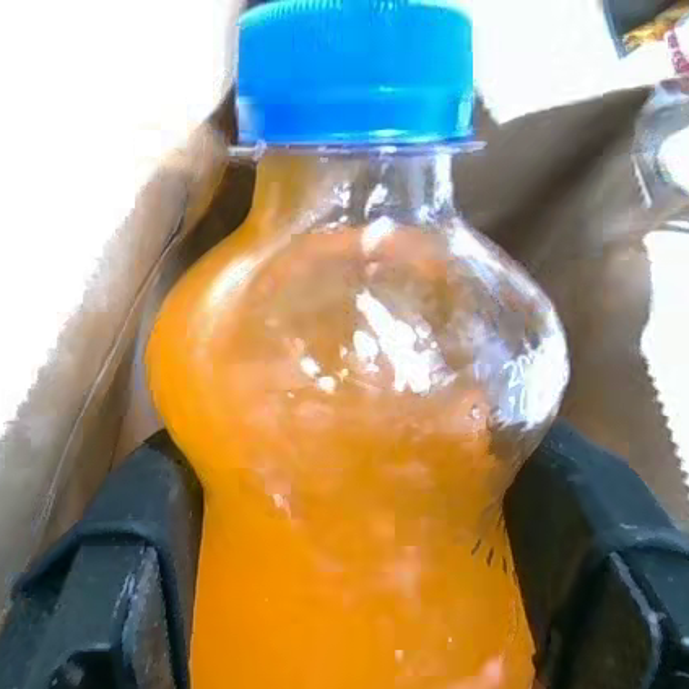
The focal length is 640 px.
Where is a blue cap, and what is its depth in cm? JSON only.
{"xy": [335, 72], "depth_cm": 7.2}
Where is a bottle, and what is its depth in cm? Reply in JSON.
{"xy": [358, 369], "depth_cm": 7.6}
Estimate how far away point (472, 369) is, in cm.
7.8
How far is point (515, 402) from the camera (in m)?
0.081
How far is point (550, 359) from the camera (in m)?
0.083
